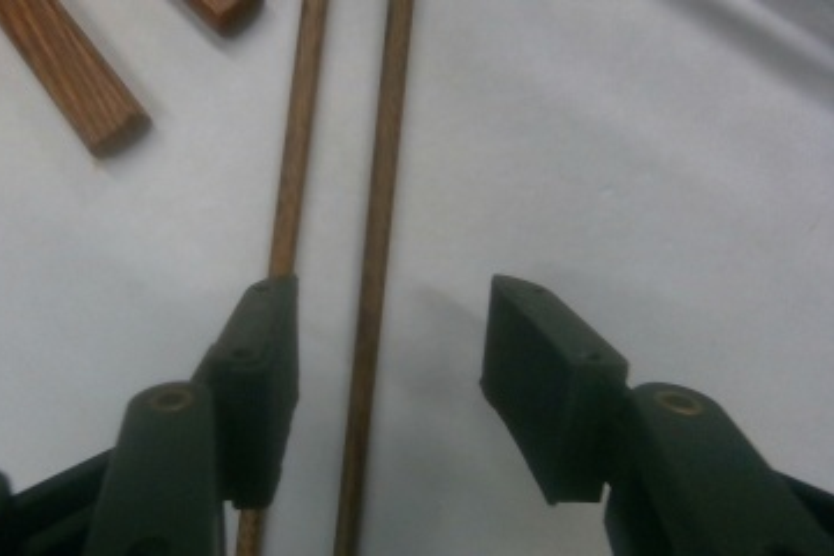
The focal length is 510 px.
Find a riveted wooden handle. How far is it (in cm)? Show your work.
Location: (100, 107)
Endpoints: (43, 82), (91, 47)
Size in the image = √((91 − 43)² + (82 − 47)²) = 59 px
True size ≈ 1.5 cm
Depth = focal length × true size / size in the image = 510 × 1.5 / 59 = 13.0 cm
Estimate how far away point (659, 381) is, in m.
0.122
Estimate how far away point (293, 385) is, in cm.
9.0
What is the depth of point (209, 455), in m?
0.056
